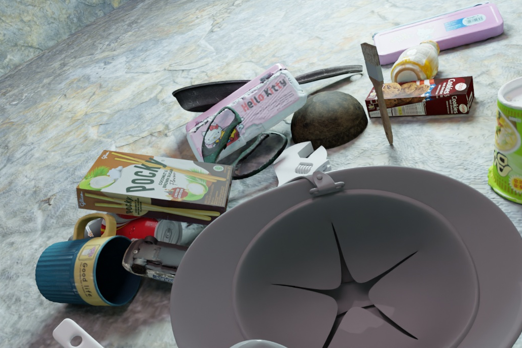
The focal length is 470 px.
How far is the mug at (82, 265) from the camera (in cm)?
58.7
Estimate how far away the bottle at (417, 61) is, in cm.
74.6
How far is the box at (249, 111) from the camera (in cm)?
76.5
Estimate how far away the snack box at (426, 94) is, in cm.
69.2
